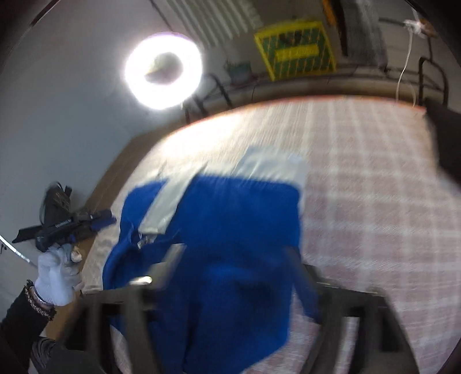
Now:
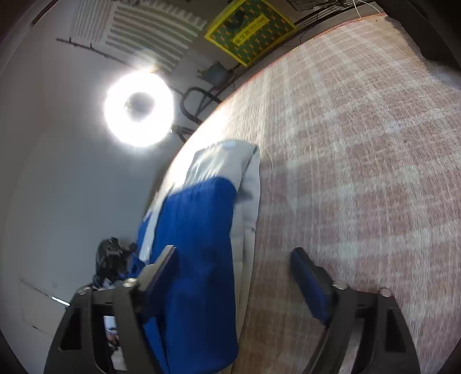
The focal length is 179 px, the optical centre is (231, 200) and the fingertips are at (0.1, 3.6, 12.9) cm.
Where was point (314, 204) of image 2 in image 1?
[347, 229]
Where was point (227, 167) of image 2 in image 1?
[298, 178]
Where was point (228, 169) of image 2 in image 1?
[299, 181]
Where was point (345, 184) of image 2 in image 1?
[370, 223]
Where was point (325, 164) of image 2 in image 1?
[358, 205]
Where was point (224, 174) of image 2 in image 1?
[297, 185]
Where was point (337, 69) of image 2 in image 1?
[378, 140]
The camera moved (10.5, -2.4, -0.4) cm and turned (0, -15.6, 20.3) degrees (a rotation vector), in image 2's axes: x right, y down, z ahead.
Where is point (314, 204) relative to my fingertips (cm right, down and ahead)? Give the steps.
Match in image 1: (347, 229)
Lens distortion: too large to triangulate
Depth by eye ≈ 12.8 cm
Right of the camera ≈ 6.4 cm
Down from the camera ≈ 0.3 cm
Offset = (right, down, depth) - fingertips = (6.4, 0.3, 12.8) - (0.1, 3.6, 12.9) = (6.3, -3.3, -0.1) cm
Is that point where the fingertips would close? no
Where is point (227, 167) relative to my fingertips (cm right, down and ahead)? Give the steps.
Match in image 1: (298, 178)
Lens distortion: small
Corrected for the turn = (298, 178) rotated by (0, 15.6, -20.3) degrees = (346, 140)
Parallax in x = 346 - 227 = 119 px
Pixels from centre = 346 - 231 = 115 px
Depth = (focal length · move right - pixels from centre · move ahead) / parallax = (179 · 10.5 - 115 · (-0.4)) / 119 = (1879.5 - (-46)) / 119 = 1925.5 / 119 = 16.2 cm
Right of the camera = (x - centre x) · depth / focal length = (227 - 231) · 16.2 / 179 = -0.4 cm
Down from the camera = (y - centre y) · depth / focal length = (167 - 200) · 16.2 / 179 = -3.0 cm
Offset = (right, down, depth) - fingertips = (-0.4, -3.0, 16.2) - (0.1, 3.6, 12.9) = (-0.5, -6.6, 3.3) cm
Is that point where the fingertips would close? no
